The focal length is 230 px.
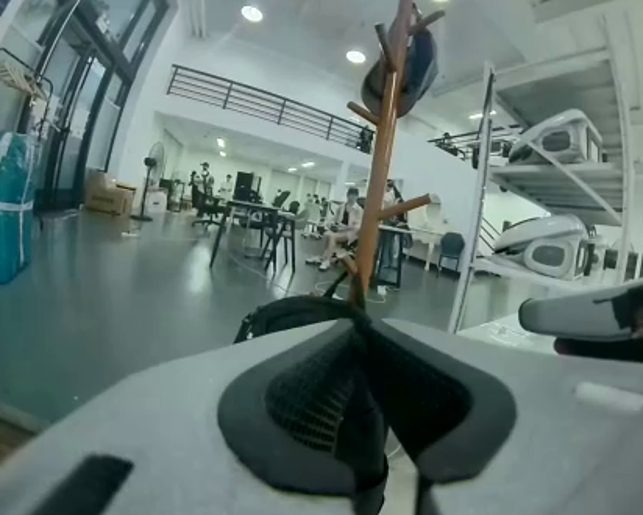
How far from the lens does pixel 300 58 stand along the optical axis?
4882 mm

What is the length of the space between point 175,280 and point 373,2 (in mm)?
5559

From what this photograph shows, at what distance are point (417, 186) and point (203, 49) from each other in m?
6.044

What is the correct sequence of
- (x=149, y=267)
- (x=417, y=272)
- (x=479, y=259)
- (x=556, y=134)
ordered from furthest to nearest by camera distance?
1. (x=417, y=272)
2. (x=149, y=267)
3. (x=479, y=259)
4. (x=556, y=134)

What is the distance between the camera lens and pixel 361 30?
143.20 inches

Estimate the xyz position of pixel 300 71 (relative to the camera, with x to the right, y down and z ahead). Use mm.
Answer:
(-730, -4850, 5010)

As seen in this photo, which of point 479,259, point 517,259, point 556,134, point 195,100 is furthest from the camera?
point 195,100

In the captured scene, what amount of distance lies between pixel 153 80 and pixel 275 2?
2.942m

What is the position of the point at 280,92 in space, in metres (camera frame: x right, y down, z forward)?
(-1.184, -4.067, 5.013)

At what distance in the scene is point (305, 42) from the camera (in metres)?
4.284

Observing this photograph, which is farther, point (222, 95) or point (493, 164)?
point (222, 95)

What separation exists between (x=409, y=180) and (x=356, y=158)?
193.6cm

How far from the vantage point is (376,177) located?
0.379m

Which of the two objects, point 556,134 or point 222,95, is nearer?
point 556,134

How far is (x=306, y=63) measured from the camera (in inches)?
197.50

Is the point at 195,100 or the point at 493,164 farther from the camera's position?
the point at 195,100

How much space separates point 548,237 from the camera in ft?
2.047

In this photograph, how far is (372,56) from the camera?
4.435 metres

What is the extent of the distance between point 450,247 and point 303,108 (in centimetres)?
496.0

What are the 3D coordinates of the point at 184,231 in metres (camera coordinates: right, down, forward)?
(-2.285, -0.352, 3.745)

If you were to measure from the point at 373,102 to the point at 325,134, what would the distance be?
619.5cm

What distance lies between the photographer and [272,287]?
2.337 m

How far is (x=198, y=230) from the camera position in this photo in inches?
162.42
